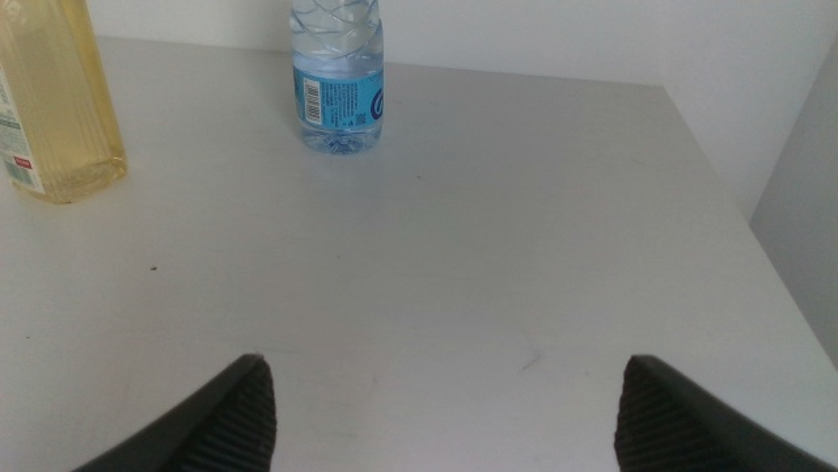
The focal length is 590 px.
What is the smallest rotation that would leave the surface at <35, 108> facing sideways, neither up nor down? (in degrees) 1
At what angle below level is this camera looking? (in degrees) 35
